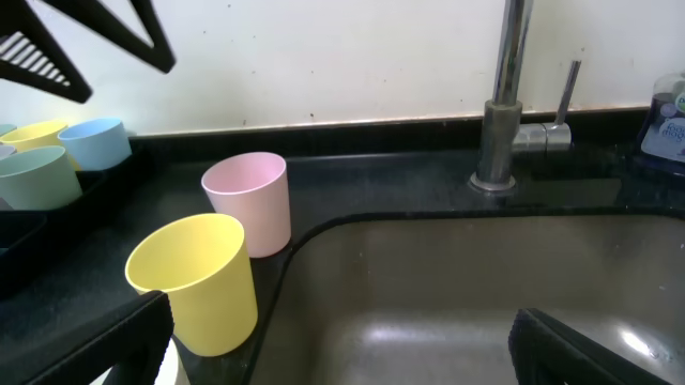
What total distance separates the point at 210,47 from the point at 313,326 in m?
0.369

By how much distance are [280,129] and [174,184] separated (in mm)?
158

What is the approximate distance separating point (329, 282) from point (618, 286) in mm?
261

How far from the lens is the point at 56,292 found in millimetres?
317

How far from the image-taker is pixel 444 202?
364 mm

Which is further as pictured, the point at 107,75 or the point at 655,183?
the point at 107,75

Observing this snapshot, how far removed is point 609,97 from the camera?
1.446 feet

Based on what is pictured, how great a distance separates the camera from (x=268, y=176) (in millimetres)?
336

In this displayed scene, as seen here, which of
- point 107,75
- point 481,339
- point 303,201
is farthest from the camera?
point 107,75

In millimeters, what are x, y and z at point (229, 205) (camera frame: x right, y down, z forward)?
(-94, 7, 288)

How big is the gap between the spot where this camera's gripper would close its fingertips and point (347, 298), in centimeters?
24.9

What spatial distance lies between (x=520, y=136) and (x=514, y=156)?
29 millimetres

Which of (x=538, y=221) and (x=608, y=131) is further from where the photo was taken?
(x=608, y=131)

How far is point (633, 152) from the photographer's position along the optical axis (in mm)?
405

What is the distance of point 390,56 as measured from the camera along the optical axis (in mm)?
440

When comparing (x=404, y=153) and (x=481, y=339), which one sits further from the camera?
(x=404, y=153)

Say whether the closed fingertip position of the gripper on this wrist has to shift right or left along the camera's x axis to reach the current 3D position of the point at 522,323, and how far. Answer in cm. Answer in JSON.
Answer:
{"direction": "right", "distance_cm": 4.7}

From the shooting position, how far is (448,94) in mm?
456

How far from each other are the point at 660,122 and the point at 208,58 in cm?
53.4

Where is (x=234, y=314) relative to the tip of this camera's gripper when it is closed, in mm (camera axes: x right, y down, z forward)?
(-70, 47, 126)

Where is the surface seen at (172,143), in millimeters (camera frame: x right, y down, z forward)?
(-243, -76, 498)

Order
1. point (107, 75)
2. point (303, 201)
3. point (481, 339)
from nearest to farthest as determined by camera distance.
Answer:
point (481, 339)
point (303, 201)
point (107, 75)

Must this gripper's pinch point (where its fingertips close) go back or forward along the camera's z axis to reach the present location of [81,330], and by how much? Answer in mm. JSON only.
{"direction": "back", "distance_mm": 24}

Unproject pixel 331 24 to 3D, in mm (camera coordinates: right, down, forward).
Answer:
(-15, -212, 426)

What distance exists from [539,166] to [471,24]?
187 mm

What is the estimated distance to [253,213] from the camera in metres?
0.292

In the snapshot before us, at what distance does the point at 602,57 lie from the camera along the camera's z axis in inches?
16.54
